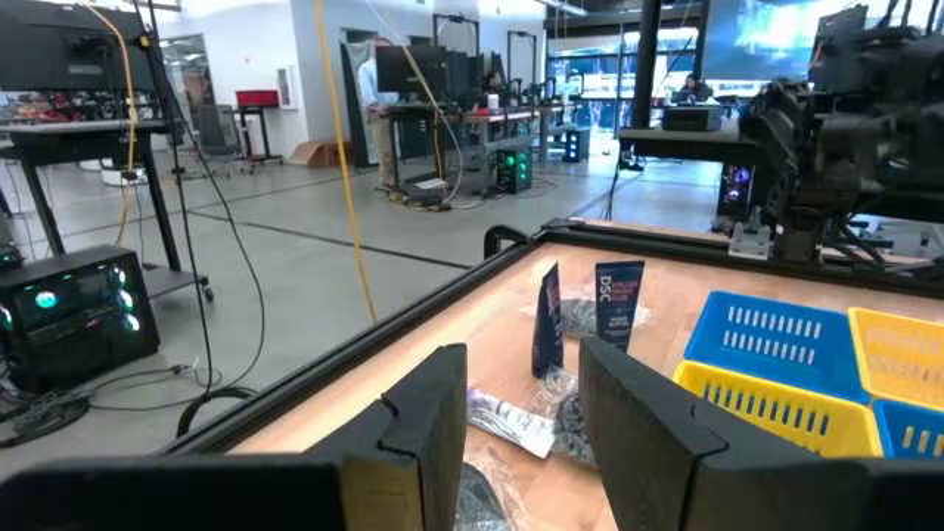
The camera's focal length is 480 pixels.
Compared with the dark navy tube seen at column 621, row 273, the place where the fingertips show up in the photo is lower.
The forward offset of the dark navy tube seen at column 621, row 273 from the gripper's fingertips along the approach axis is 0.30 m.
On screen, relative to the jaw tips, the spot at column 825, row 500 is lower.
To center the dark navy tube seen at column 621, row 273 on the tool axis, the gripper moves 0.12 m to the right and 0.09 m down.
